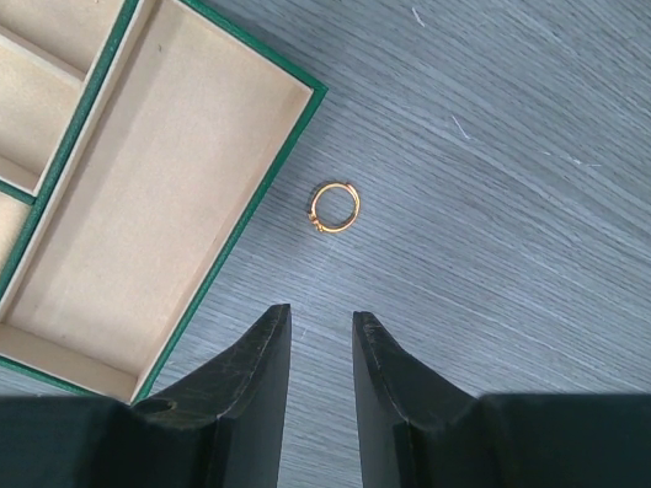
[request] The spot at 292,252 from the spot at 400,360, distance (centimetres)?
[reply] 11.9 centimetres.
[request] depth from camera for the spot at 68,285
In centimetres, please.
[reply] 19.8 centimetres.
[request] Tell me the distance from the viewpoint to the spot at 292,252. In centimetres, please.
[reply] 21.2 centimetres.
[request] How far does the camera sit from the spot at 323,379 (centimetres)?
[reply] 23.6 centimetres.
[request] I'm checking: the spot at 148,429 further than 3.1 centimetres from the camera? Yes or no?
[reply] Yes.
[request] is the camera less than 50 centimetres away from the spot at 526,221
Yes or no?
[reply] Yes.
